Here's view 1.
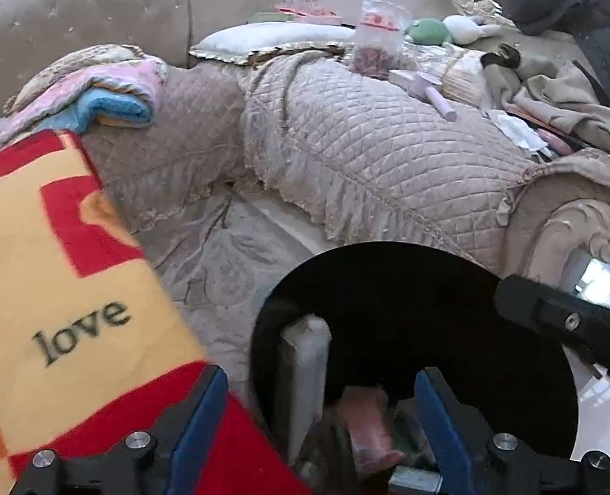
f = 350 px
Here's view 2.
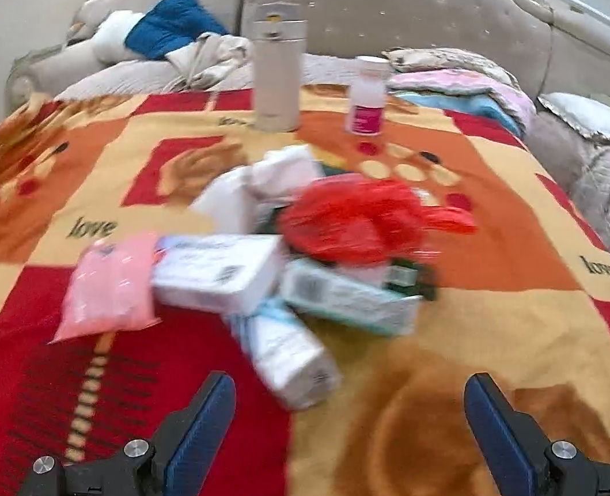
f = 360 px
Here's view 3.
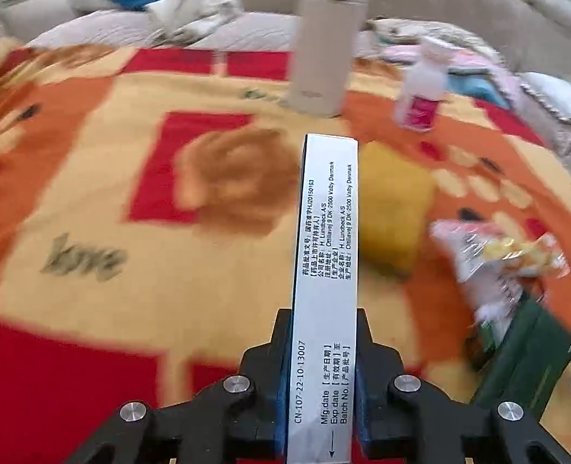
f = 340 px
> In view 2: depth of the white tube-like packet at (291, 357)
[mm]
Around 154 millimetres.
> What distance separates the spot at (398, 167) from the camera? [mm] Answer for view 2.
Maybe 385 millimetres.
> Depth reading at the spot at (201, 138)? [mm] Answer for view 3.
281 millimetres, roughly.
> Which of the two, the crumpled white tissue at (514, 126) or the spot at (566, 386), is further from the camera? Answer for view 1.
The crumpled white tissue at (514, 126), I'd say.
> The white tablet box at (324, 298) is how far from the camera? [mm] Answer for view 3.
It's roughly 91 millimetres from the lens.
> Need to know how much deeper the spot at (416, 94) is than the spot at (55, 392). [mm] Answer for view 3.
Looks like 202 millimetres.
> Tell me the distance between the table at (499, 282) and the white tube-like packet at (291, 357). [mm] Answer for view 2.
roughly 189 millimetres
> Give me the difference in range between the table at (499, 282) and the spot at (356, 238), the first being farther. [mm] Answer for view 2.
Roughly 60 millimetres.
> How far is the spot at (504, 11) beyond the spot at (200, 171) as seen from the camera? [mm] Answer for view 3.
It's 855 millimetres farther away.
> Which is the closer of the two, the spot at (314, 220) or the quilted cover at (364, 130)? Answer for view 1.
The quilted cover at (364, 130), it seems.
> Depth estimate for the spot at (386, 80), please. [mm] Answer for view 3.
The camera is 454 millimetres from the spot at (386, 80).
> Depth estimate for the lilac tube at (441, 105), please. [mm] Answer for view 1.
It's roughly 711 millimetres from the lens.
